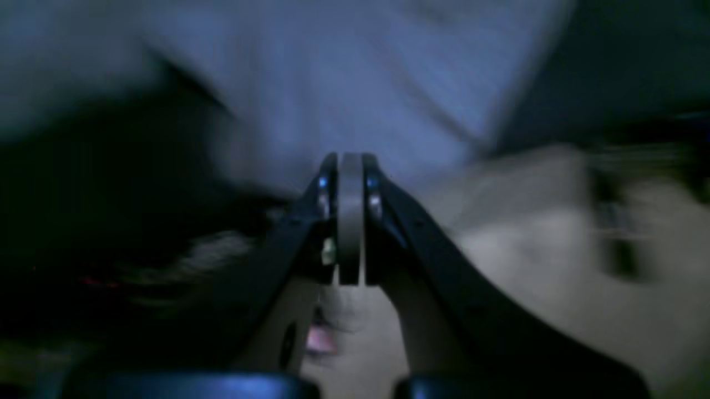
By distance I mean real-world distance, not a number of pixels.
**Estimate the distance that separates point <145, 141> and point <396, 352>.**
20.4 cm

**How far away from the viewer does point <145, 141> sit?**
17.7 cm

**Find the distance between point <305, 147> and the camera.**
18.7 cm

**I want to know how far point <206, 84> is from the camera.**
17.6 cm

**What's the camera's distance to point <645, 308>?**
22.1 cm

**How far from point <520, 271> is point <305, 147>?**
16.8 cm

